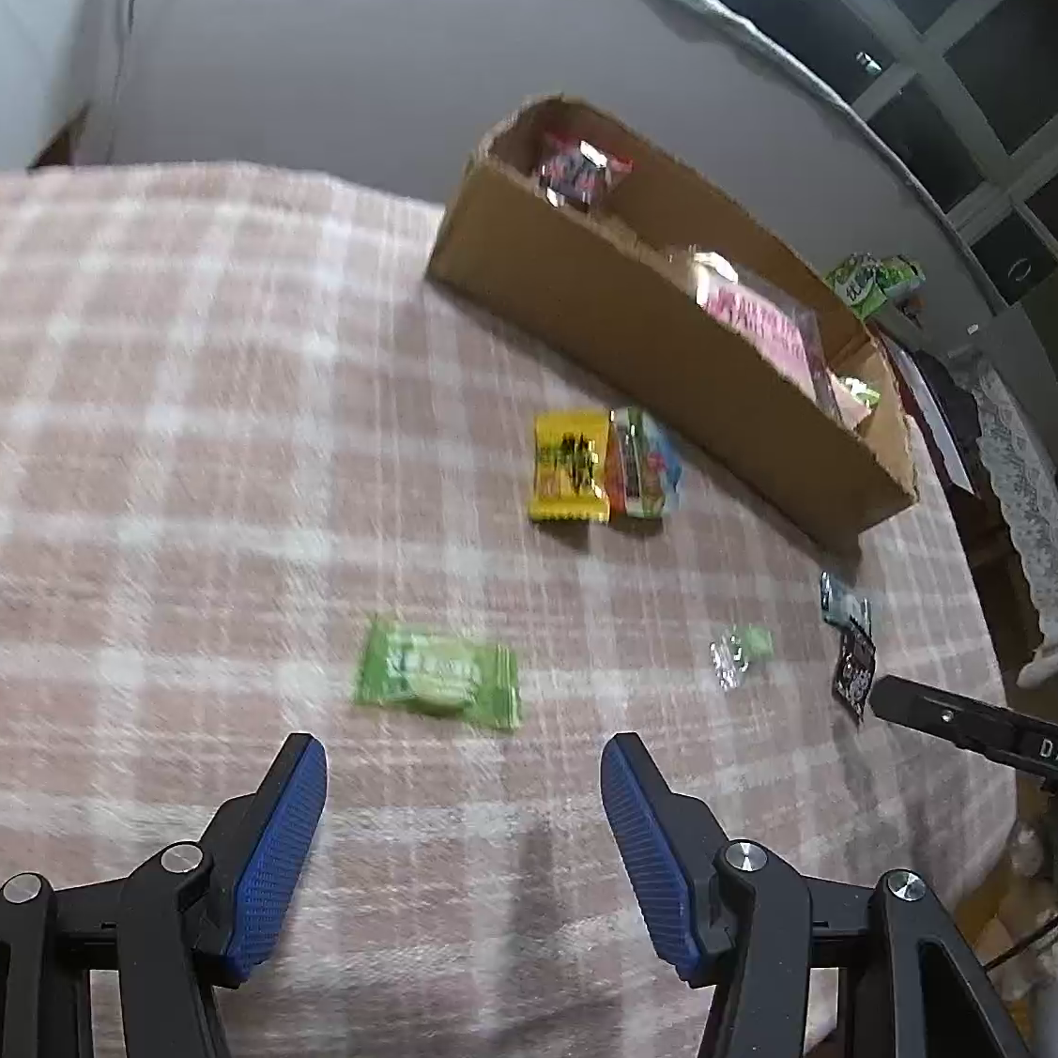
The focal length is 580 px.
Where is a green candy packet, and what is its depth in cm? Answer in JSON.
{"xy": [409, 667], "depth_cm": 15.9}
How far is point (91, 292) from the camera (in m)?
0.158
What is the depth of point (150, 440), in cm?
15.2
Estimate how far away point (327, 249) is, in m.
0.205
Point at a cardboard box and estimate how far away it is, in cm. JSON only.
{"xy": [592, 286], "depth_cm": 19.6}
